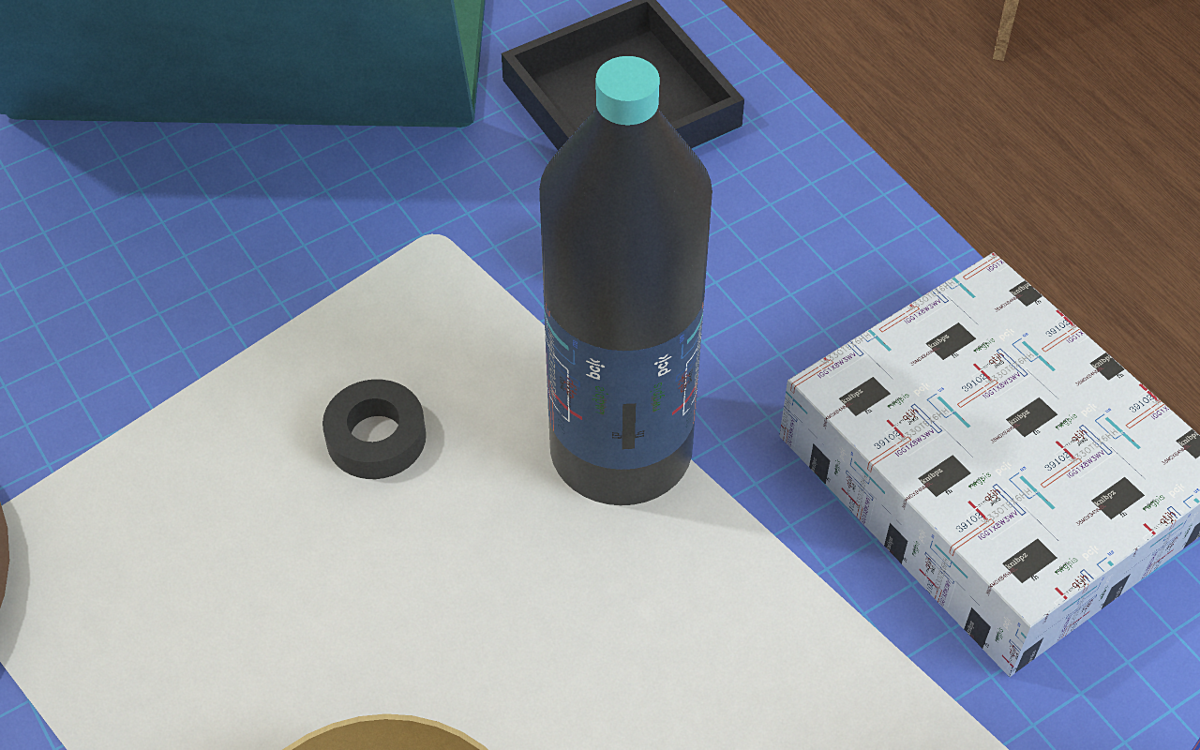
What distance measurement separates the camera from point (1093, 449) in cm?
101.2

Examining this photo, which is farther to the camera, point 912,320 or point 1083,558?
point 912,320

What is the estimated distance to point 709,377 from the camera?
1.117 metres

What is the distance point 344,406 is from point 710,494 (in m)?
0.229

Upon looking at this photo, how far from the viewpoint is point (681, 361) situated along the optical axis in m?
0.963

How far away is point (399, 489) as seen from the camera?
106.6 cm

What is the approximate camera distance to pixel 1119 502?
991mm

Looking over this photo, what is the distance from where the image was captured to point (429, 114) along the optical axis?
1.226 metres

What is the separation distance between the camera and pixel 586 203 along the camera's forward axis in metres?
0.865

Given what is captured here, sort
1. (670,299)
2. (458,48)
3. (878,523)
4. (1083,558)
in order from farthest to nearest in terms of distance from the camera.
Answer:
(458,48)
(878,523)
(1083,558)
(670,299)

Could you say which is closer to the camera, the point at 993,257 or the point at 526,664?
the point at 526,664

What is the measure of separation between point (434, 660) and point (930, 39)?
4.846 feet

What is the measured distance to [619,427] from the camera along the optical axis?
992 mm

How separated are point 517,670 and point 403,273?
30.1 cm

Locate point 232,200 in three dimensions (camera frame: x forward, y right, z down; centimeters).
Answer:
(120.5, -25.1, -11.9)

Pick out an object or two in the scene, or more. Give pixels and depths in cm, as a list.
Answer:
- bottle (623,292): 89.4 cm
- tray (622,29): 129.1 cm

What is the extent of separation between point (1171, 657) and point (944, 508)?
6.19 inches

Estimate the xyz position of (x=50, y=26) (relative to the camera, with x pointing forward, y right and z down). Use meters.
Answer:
(1.112, -0.347, -0.219)
